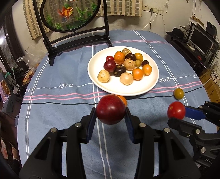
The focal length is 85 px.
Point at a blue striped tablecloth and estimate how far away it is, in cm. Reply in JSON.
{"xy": [55, 110], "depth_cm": 22.6}
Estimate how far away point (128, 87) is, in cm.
26.0
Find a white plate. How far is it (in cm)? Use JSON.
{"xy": [95, 81], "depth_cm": 24.8}
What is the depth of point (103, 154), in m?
0.16
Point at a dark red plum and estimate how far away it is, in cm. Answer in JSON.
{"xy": [110, 109], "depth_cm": 9.7}
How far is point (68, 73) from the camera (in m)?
0.31
